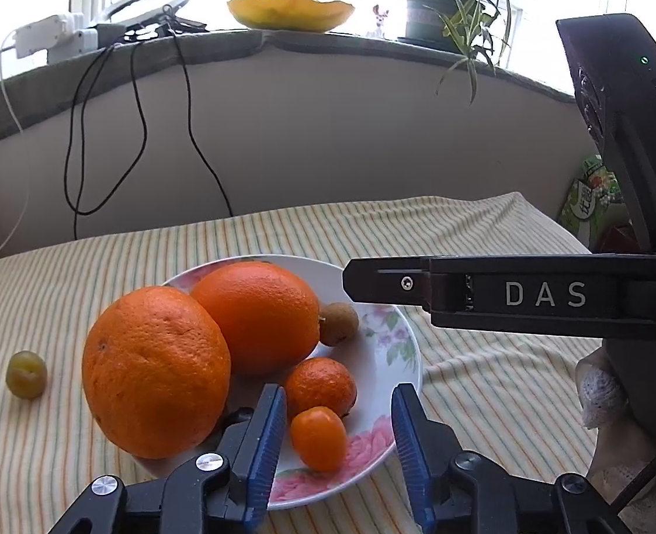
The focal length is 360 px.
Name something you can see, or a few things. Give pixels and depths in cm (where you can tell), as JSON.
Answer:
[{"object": "small green-yellow round fruit", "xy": [26, 375]}, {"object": "small oval orange kumquat", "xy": [318, 437], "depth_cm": 13.6}, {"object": "desk", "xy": [25, 474]}, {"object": "white floral-rimmed plate", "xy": [393, 375]}]

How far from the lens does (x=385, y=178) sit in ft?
1.836

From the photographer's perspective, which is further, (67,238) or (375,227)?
(67,238)

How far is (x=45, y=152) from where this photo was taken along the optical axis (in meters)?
0.349

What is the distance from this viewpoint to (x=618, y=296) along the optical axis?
0.191ft

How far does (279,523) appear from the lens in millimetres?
136

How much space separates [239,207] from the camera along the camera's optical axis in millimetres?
514

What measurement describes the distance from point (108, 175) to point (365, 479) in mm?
448

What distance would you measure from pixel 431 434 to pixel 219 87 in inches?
17.66

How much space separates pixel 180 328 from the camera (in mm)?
124

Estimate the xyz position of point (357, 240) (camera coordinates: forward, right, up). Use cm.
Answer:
(34.3, 2.8, 2.5)

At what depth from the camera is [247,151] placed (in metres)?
0.466

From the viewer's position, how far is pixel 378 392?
0.184 meters

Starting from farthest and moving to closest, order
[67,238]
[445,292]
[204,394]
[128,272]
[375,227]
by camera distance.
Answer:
1. [67,238]
2. [375,227]
3. [128,272]
4. [204,394]
5. [445,292]

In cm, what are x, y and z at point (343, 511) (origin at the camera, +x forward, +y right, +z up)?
(14.4, 0.7, -11.6)

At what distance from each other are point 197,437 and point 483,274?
0.114 meters

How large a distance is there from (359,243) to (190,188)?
0.876 ft

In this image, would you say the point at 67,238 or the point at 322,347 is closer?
the point at 322,347
